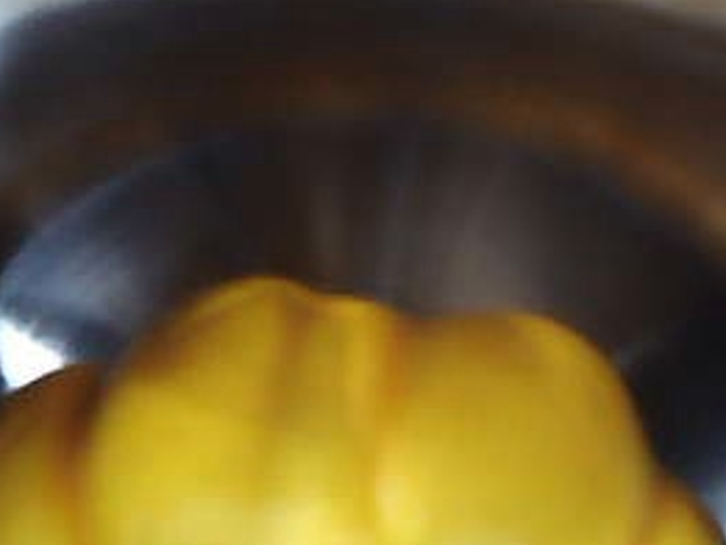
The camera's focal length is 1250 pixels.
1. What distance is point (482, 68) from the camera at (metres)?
0.114 m
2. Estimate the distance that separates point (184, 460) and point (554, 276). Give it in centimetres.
5.6 cm
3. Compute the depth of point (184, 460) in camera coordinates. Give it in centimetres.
8.5 cm
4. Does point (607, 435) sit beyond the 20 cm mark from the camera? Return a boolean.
False
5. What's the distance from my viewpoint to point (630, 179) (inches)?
4.9 in
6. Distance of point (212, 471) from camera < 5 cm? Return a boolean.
False
